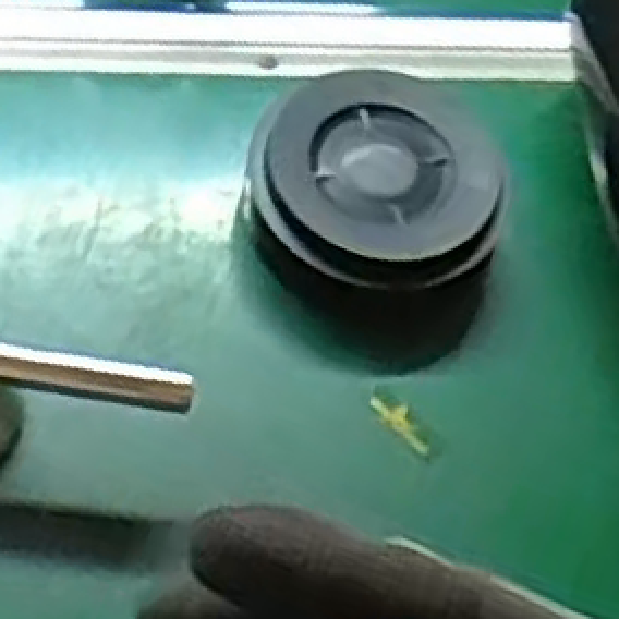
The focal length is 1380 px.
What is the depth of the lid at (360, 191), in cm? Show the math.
Endpoints: (372, 71), (373, 341)
Actual size ~ 13.2 cm
Size in pixels = sqrt((373 - 372)**2 + (341 - 71)**2) = 270 px
Distance = focal length * actual size / size in pixels = 1380 * 13.2 / 270 = 67.5 cm
